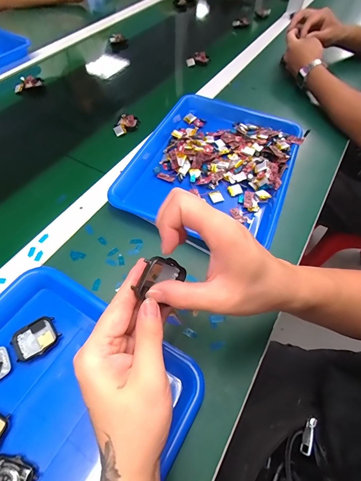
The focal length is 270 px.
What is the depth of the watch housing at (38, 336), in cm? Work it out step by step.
Edges: (14, 349), (55, 329)
Real size ≈ 5.2 cm
Apparent size = sqrt((55 - 14)^2 + (349 - 329)^2) = 46 px
Distance from the camera = focal length * real size / apparent size = 270 * 5.2 / 46 = 30.5 cm
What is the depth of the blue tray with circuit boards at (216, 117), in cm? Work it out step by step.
Edges: (113, 182), (276, 229)
Real size ≈ 29.3 cm
Apparent size = sqrt((276 - 113)^2 + (229 - 182)^2) = 170 px
Distance from the camera = focal length * real size / apparent size = 270 * 29.3 / 170 = 46.5 cm
